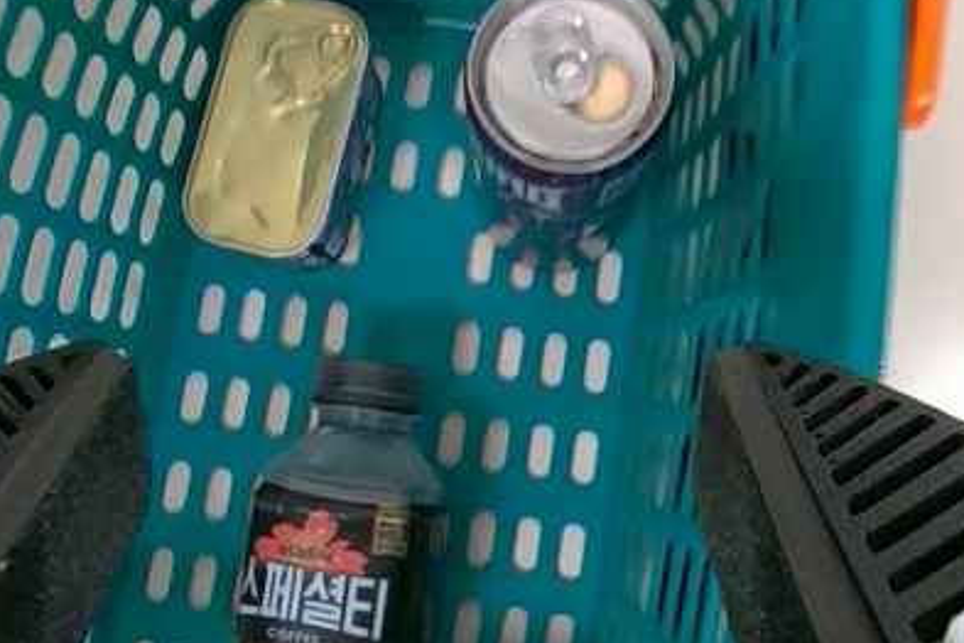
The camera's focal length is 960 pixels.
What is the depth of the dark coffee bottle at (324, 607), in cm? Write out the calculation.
Physical size ≈ 6.3 cm
Edge pixels: (239, 595), (421, 621)
Size in pixels = √((421 - 239)² + (621 - 595)²) = 184 px
Depth = focal length × physical size / size in pixels = 960 × 6.3 / 184 = 32.9 cm
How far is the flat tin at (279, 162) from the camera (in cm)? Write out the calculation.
Physical size ≈ 10.5 cm
Edge pixels: (254, 256), (325, 1)
Size in pixels = √((325 - 254)² + (256 - 1)²) = 265 px
Depth = focal length × physical size / size in pixels = 960 × 10.5 / 265 = 38.0 cm
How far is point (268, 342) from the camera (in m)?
0.402
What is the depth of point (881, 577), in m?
0.080
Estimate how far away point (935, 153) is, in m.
0.259
